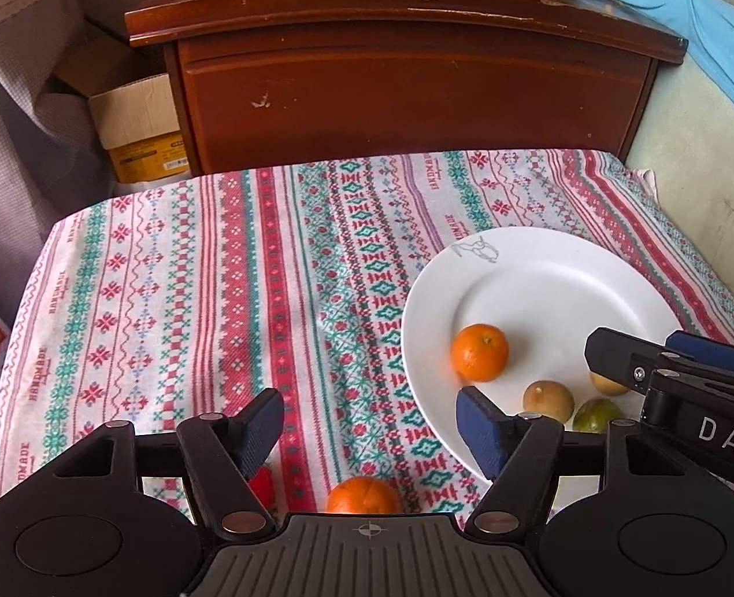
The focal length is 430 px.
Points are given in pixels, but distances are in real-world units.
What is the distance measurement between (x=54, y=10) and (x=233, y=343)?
0.476 metres

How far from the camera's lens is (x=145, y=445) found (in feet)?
0.276

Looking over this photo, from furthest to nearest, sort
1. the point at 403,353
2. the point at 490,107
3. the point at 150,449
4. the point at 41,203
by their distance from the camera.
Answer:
the point at 41,203, the point at 490,107, the point at 403,353, the point at 150,449

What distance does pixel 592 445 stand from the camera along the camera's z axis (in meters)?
0.085

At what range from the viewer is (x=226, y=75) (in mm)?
290

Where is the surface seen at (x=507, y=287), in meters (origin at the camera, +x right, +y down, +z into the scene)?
(0.094, -0.007, 0.280)

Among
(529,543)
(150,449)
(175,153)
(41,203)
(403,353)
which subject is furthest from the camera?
(175,153)

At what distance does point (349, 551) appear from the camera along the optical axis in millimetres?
52

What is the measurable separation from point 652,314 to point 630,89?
0.240m

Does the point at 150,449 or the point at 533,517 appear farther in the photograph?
the point at 150,449

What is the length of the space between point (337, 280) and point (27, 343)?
0.236 meters

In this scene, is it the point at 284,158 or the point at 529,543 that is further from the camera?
the point at 284,158

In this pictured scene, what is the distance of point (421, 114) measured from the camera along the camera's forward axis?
0.342m

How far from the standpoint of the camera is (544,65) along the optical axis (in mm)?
312

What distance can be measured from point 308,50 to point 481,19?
133 millimetres

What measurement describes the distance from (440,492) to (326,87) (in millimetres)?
296

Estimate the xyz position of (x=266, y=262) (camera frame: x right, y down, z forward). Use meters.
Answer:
(-0.070, -0.025, 0.295)

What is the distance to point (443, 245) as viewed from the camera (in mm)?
308

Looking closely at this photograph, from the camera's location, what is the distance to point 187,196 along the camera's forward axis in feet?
1.043

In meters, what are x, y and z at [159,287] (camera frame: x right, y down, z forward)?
(-0.146, -0.007, 0.280)

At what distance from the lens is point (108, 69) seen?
458 mm

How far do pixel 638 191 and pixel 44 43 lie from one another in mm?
659

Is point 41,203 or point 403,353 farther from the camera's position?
point 41,203
